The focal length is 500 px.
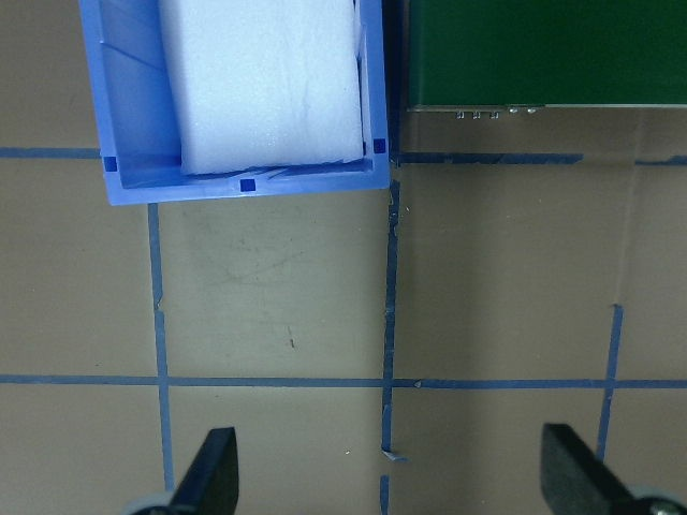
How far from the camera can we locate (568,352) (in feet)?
1.744

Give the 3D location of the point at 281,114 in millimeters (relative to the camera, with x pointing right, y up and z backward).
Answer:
(-58, 130, -445)

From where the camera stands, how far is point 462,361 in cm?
53.2

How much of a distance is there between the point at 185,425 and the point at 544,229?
1.426 ft

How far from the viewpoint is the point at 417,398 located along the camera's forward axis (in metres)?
0.540

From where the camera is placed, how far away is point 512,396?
541 mm

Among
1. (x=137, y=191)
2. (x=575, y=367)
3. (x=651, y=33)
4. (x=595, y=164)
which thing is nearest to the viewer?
(x=137, y=191)

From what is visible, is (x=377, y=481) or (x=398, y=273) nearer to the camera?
(x=398, y=273)

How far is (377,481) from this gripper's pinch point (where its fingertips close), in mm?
445

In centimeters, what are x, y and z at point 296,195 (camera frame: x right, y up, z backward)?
(-4.9, 6.3, -49.4)

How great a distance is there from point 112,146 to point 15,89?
0.213 metres

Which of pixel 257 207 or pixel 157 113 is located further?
pixel 257 207

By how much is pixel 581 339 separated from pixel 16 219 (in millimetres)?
594

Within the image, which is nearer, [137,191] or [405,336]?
[137,191]

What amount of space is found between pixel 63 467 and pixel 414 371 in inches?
15.95

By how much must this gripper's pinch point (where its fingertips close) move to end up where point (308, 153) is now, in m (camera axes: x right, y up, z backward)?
(-0.047, 0.154, -0.292)

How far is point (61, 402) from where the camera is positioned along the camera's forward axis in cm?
53.8

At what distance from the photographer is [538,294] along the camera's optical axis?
518mm

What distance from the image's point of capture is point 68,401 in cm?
53.8

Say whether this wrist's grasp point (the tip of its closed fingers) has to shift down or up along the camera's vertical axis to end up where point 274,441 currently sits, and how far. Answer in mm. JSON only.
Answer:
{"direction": "down", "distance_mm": 143}

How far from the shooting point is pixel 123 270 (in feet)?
1.668

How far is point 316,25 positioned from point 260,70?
0.062 m

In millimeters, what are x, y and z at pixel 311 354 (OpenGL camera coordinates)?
(-37, -101, -529)

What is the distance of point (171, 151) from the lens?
1.465 ft

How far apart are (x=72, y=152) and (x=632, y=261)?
57.2 centimetres

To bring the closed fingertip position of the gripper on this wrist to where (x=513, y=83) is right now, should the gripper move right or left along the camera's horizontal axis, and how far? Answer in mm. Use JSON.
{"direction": "right", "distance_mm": 124}

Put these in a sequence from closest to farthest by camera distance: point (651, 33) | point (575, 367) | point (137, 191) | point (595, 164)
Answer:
point (137, 191), point (651, 33), point (595, 164), point (575, 367)
